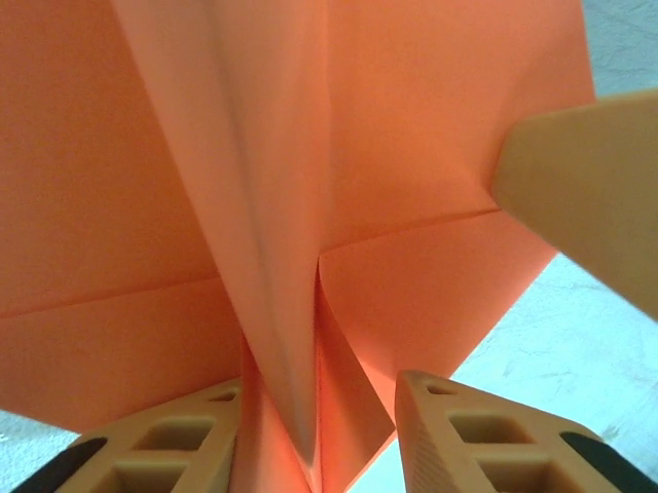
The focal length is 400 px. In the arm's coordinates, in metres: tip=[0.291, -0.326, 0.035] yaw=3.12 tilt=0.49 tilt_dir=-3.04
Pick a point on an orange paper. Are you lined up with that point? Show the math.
Orange paper: pixel (298, 151)
Where the gripper would land: (328, 390)
Gap right in the picture ~ -0.005 m
Gap up in the picture ~ 0.055 m
Picture right, in the arm's axes = (cos(yaw), sin(yaw)) = (cos(3.12), sin(3.12)) = (-1.000, 0.022)
Picture up, in the arm's axes = (-sin(yaw), cos(yaw)) = (-0.022, -1.000)
Move = gap right * picture right + gap up * picture up = -0.005 * (-1.000, 0.022) + 0.055 * (-0.022, -1.000) = (0.004, -0.055) m
Goal = tip + move = (0.291, -0.326) + (0.004, -0.055) = (0.295, -0.381) m
Length of the move = sqrt(0.004**2 + (-0.055)**2) = 0.055 m
Lined up (within 0.02 m)? 0.055 >= 0.02, so no
